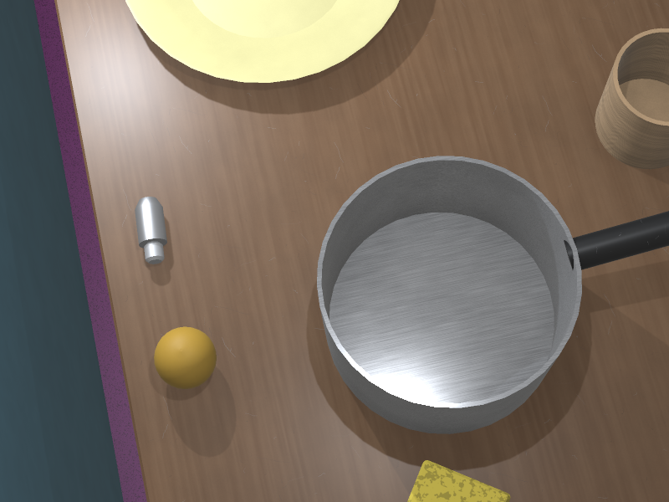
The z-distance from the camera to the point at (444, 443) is 36 in.
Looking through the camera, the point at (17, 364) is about 51 in away.
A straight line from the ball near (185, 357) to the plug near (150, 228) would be 4 in long.
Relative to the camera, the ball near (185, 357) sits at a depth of 35 in.
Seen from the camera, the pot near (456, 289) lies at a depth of 37 in.
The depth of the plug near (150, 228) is 37 in.
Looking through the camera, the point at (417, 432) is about 36 in away.
